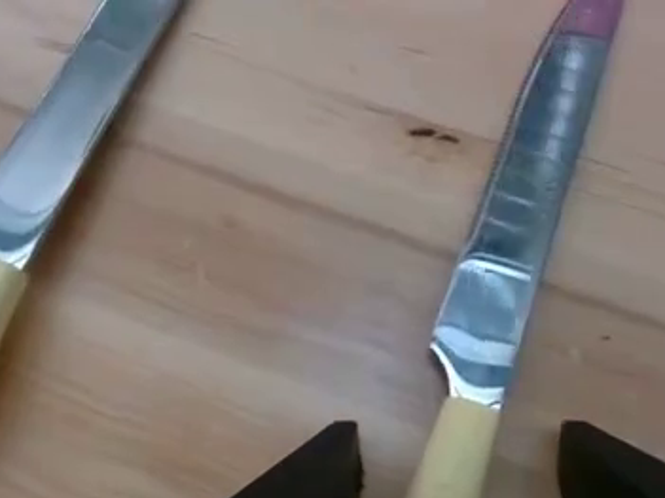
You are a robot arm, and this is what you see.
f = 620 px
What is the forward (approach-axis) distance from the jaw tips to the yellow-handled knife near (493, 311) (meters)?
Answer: about 0.010 meters
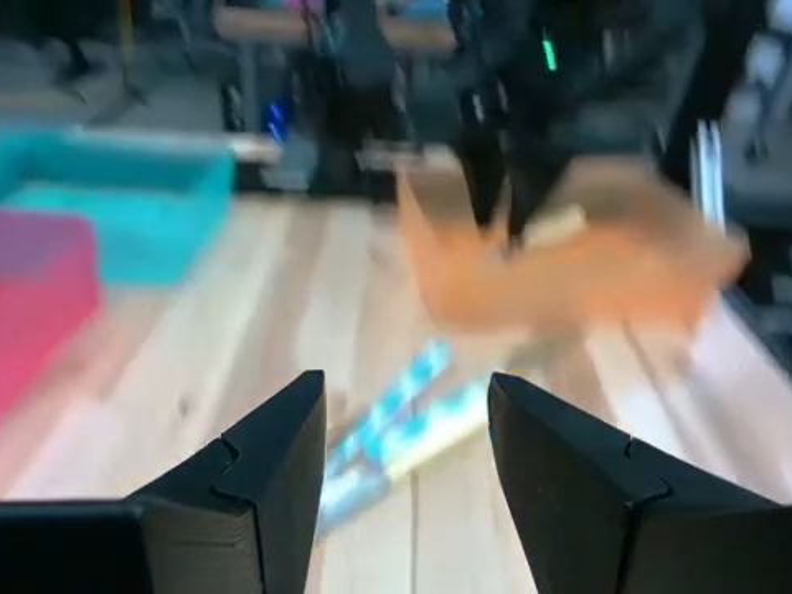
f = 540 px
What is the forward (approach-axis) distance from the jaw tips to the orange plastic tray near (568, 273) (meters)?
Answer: about 0.292 meters
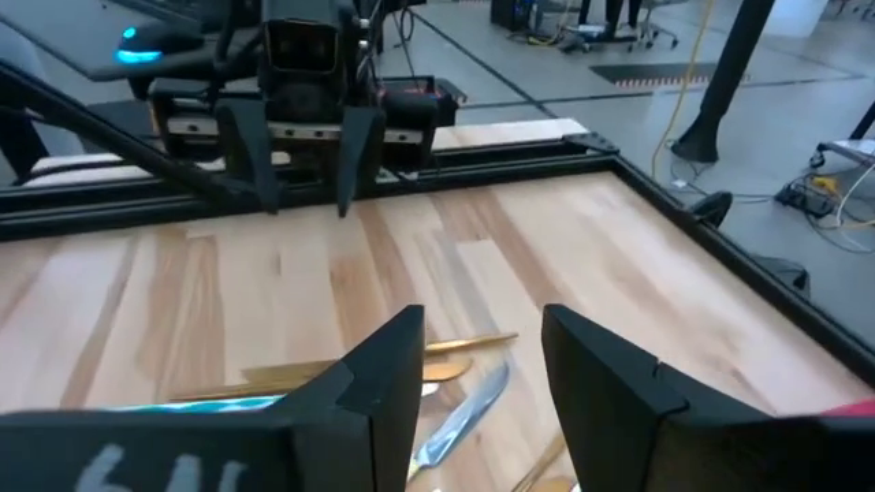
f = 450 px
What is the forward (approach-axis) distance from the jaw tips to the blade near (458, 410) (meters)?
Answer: about 0.164 meters
